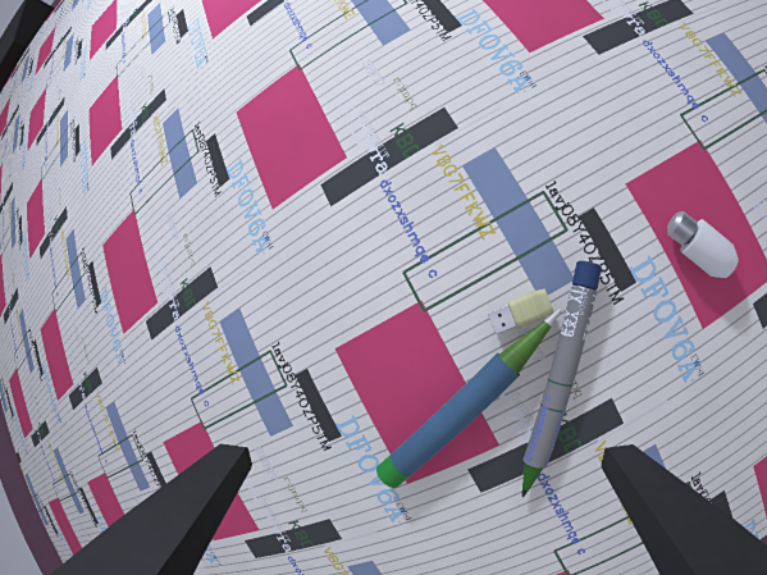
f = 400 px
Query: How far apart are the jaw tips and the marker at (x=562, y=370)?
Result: It's 12.8 centimetres.
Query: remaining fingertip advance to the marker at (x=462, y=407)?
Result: Close to 10.8 centimetres.
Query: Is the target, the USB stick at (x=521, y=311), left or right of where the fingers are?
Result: Right for the USB stick at (x=521, y=311).
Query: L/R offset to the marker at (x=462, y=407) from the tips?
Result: I'd say 1.8 centimetres right.
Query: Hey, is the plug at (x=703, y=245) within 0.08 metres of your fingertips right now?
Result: No
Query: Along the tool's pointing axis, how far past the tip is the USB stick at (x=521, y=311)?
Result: Roughly 12.1 centimetres ahead of the tips.
